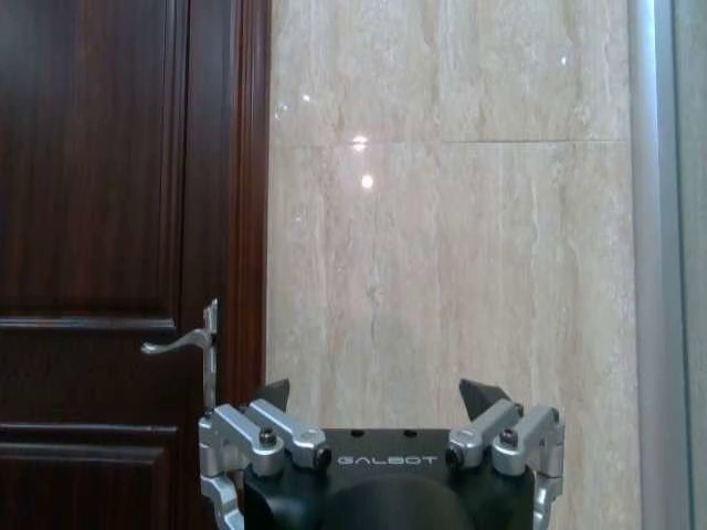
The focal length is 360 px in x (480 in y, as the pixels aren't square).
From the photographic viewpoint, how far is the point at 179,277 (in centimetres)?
59.7

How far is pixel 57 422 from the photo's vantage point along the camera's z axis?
23.55 inches

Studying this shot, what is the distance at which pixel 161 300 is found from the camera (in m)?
0.60

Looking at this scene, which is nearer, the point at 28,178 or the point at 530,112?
the point at 530,112

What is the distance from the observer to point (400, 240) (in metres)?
0.48

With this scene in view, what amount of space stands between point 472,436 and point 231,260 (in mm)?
417

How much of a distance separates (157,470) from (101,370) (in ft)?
0.53

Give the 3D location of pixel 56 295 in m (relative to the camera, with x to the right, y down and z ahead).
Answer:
(-0.518, 0.033, 0.612)

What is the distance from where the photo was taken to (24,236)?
0.62 metres

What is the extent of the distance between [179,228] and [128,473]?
31.6 centimetres

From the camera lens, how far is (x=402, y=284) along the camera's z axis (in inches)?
18.83

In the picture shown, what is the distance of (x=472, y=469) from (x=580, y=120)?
48.4 centimetres

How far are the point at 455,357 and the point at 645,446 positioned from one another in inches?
9.62

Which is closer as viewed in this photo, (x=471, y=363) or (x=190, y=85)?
(x=471, y=363)

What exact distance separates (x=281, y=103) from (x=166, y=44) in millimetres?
281

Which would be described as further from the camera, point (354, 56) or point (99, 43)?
point (99, 43)

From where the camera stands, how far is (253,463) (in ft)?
0.40

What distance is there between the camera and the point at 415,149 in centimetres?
48.8

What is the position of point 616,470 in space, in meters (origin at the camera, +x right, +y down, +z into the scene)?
(0.330, 0.191, 0.448)

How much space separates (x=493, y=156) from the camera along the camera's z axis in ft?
1.58

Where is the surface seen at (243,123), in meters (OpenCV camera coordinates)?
(-0.157, -0.153, 0.494)
